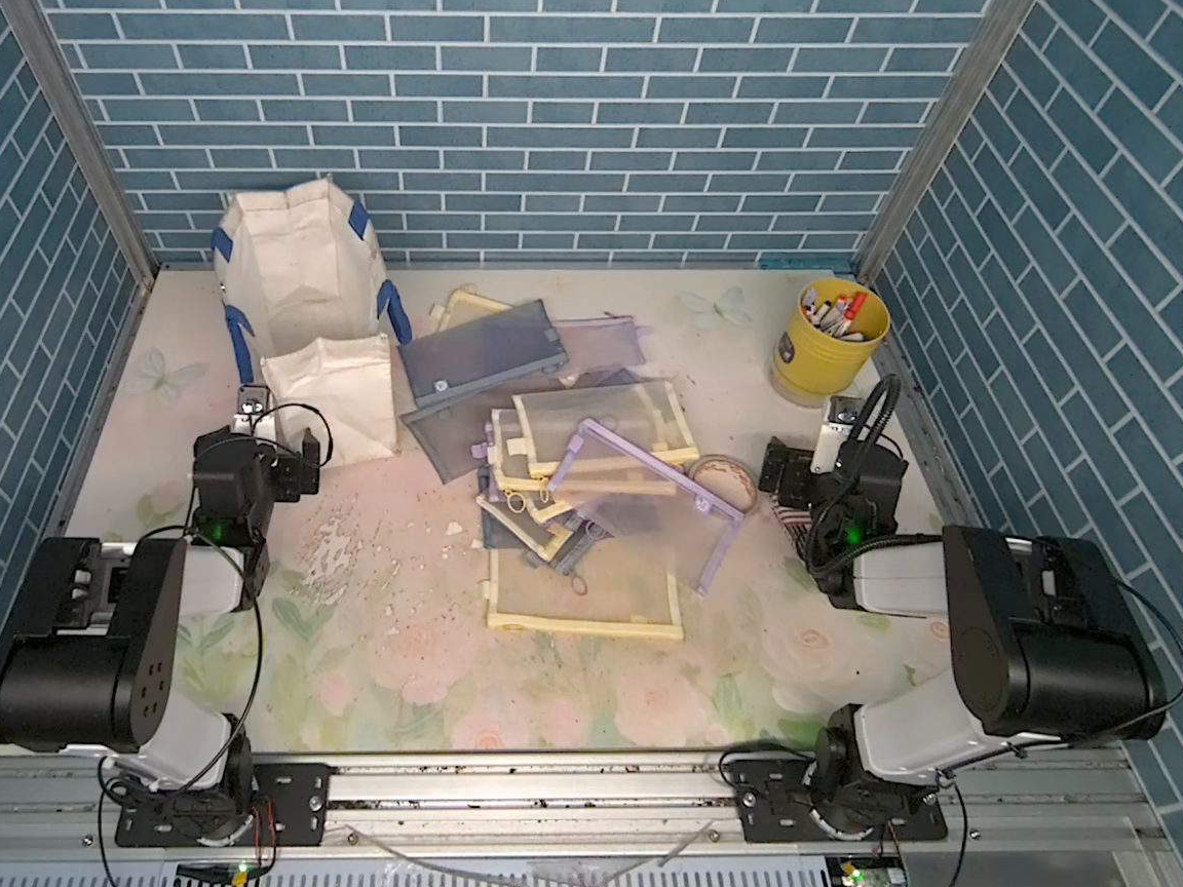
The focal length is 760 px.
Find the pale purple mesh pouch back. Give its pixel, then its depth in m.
(616, 339), 1.126 m
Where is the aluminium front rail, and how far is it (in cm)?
(676, 809), 76.3 cm
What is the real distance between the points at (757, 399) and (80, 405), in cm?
97.2
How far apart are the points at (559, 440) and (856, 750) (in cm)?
44.0
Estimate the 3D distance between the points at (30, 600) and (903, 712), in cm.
65.2
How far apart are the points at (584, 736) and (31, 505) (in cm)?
73.0
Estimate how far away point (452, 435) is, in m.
1.022
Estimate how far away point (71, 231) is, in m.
1.054
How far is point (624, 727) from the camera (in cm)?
80.4
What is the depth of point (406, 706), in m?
0.816
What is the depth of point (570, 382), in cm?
107.1
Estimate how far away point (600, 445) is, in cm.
95.2
